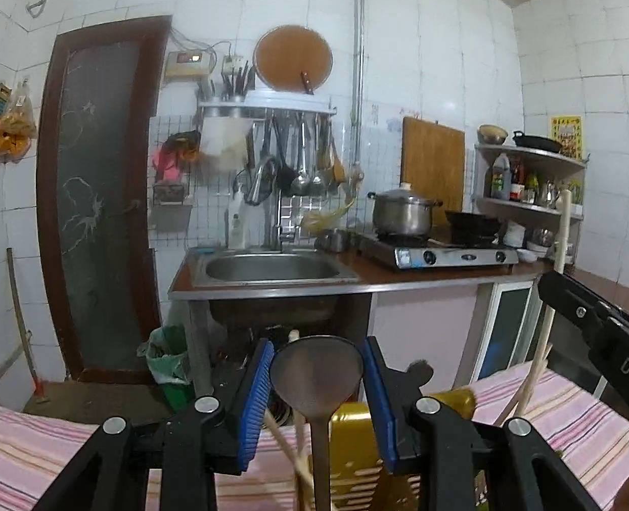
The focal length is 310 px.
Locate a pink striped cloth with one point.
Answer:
(2,479)

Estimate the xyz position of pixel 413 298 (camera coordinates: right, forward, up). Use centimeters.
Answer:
(35.3, 106.6, -15.2)

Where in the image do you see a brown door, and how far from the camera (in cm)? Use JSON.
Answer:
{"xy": [99, 201], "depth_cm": 117.5}

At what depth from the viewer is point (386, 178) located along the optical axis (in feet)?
4.973

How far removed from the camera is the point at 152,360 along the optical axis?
1.022m

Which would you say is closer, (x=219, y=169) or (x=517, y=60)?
(x=219, y=169)

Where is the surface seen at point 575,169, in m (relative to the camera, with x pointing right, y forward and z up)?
(1.565, 1.336, 0.543)

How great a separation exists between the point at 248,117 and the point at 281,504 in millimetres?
1294

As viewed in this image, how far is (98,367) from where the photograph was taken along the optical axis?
1327 mm

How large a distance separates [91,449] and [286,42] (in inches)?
61.29

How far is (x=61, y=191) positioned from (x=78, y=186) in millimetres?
102

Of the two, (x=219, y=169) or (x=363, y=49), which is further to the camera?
(x=363, y=49)

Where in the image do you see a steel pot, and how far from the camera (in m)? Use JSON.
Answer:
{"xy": [399, 211], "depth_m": 1.142}

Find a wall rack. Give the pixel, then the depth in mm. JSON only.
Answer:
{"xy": [282, 103], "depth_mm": 1232}

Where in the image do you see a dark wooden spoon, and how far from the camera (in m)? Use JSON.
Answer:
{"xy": [316, 378], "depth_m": 0.113}

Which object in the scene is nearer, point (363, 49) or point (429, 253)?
point (429, 253)

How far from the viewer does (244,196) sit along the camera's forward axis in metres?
1.206

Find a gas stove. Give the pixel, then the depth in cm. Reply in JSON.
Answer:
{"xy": [437, 252], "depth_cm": 109.7}

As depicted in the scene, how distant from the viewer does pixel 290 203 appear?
1.348m

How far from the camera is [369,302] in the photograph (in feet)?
3.233

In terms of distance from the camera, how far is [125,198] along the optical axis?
1.206 metres

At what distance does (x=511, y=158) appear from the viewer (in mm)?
1534

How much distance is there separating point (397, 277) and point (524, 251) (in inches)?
39.26
